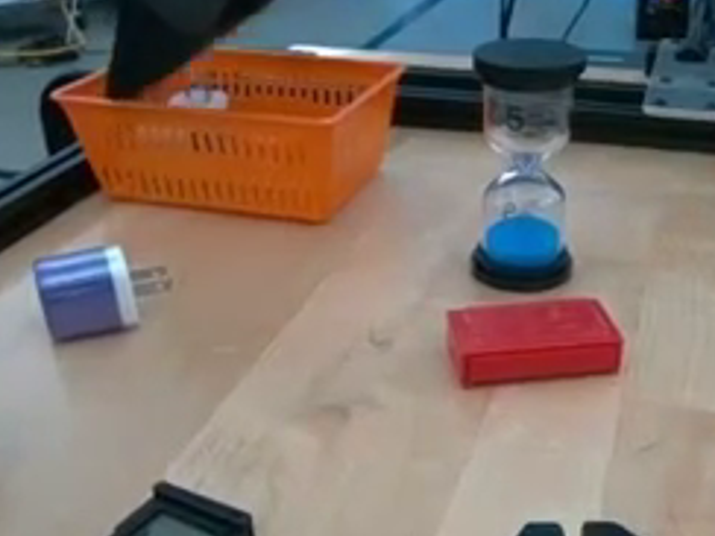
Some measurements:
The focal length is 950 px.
Would pulling the blue sand timer to the right bring it closer to the centre of the photo?
no
Mirror this picture across its horizontal midline: is the blue sand timer now left or right of centre?
right
